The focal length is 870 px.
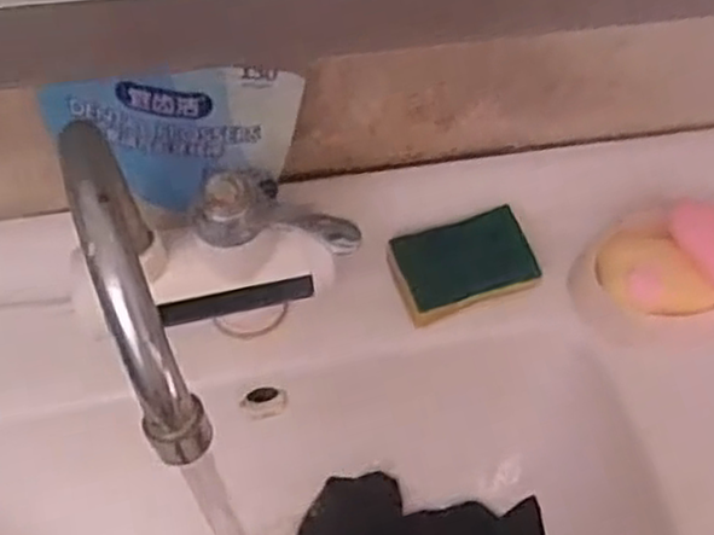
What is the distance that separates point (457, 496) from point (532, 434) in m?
0.073

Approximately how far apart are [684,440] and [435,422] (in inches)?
7.23

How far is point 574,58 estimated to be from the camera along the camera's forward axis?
0.559m

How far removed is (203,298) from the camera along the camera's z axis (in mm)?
540

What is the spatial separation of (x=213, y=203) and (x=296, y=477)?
0.258 meters

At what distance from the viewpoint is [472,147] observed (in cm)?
62.0

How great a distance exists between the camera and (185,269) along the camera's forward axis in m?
0.532

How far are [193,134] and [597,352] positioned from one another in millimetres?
317

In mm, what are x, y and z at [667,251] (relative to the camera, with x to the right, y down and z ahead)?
(215, -11, 581)

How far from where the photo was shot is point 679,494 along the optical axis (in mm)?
624

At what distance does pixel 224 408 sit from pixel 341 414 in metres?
0.084

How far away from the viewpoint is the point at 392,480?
25.85 inches

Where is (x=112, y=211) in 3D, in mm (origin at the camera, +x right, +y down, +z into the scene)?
(-90, -22, 334)

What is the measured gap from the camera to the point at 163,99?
1.590 ft

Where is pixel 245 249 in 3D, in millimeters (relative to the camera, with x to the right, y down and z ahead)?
(-67, -12, 541)

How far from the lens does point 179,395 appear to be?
1.149ft

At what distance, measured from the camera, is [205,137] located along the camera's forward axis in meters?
0.506
